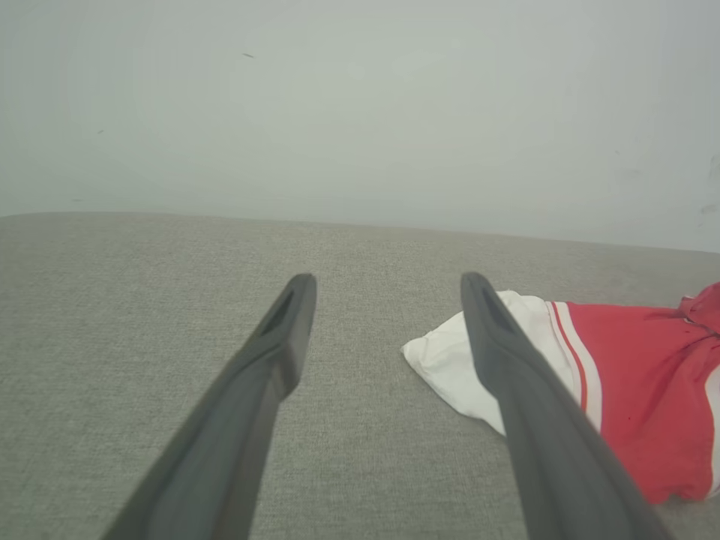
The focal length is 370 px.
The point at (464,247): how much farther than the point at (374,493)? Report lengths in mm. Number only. 228
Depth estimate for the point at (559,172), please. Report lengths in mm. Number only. 583
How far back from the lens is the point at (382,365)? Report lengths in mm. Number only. 250
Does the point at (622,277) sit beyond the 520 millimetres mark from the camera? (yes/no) no
